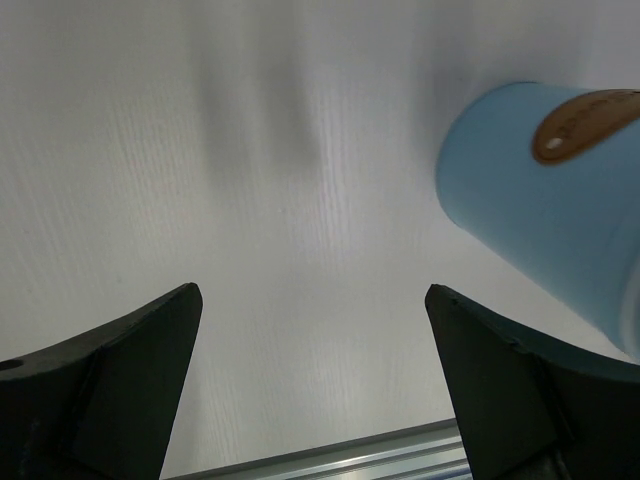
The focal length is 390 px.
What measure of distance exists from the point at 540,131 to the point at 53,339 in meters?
0.31

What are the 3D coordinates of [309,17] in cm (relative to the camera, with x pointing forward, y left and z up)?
(20.2, 0.6, 11.8)

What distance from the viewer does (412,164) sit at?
250 mm

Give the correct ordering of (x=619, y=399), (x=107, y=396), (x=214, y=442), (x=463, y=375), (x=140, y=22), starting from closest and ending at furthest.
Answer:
(x=619, y=399), (x=107, y=396), (x=463, y=375), (x=140, y=22), (x=214, y=442)

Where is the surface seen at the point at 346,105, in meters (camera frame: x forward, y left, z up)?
(0.226, -0.014, 0.080)

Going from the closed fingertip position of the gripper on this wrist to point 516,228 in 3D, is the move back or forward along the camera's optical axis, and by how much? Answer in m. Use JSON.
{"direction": "forward", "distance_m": 0.037}

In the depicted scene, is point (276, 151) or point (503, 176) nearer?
point (503, 176)

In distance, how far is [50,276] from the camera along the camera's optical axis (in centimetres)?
23.5

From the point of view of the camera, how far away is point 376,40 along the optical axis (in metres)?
0.21

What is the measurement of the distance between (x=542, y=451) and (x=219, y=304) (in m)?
0.22

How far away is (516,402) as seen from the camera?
0.09 meters

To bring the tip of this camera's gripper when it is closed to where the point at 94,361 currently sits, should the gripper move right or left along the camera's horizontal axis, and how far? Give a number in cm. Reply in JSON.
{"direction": "left", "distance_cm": 4.5}

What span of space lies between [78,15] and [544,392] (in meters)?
0.24

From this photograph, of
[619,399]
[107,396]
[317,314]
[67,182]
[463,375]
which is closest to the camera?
[619,399]

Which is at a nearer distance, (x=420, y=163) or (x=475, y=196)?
(x=475, y=196)

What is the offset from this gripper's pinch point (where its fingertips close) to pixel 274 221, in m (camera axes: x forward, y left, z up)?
(0.099, 0.028, 0.033)

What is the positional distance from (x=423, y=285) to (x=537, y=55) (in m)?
0.17

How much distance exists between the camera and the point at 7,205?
21.3cm

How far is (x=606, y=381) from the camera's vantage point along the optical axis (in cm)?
5.9

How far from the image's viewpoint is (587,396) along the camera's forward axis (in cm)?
6.3

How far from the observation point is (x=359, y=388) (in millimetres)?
328

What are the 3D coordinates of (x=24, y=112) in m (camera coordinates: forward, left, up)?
(0.196, 0.151, 0.067)

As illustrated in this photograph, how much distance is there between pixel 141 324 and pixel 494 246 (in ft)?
0.62

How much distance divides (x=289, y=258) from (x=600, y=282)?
0.17 m

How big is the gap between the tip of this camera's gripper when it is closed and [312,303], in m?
0.13

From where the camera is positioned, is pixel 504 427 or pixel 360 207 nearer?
pixel 504 427

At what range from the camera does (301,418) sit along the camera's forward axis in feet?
1.08
